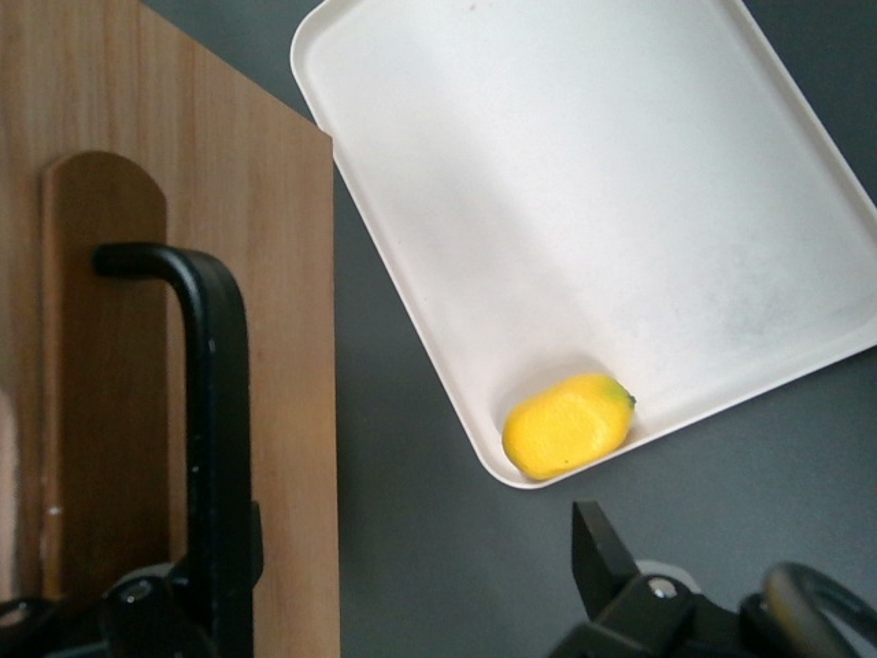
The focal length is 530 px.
How wide do my fingers need to spread to hold the small yellow fruit at (x=570, y=424)?
Options: 48 mm | 25 mm
48 mm

Compute the depth of the small yellow fruit at (x=570, y=424) in camera coordinates.
Options: 177 mm | 523 mm | 103 mm | 304 mm
304 mm

What is the true length of the small yellow fruit at (x=570, y=424), not its size in pixels?
Options: 144 mm | 80 mm | 257 mm
80 mm

